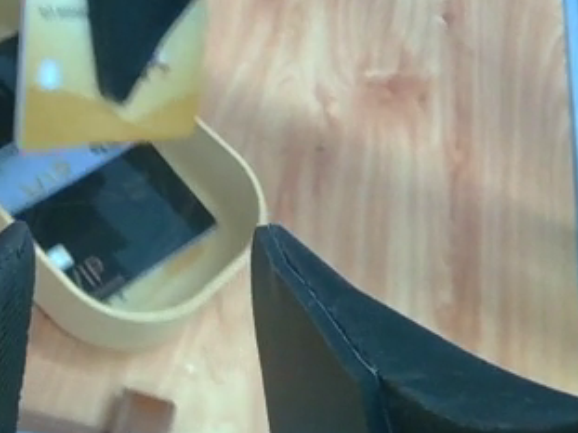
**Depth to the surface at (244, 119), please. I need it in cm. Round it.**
about 43 centimetres

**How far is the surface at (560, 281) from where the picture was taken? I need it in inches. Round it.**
about 18 inches

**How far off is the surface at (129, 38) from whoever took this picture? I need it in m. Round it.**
about 0.27 metres

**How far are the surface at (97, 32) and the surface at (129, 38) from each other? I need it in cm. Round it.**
about 1 centimetre

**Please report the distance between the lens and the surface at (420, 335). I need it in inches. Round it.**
about 4 inches

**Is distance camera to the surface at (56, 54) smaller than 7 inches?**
nope

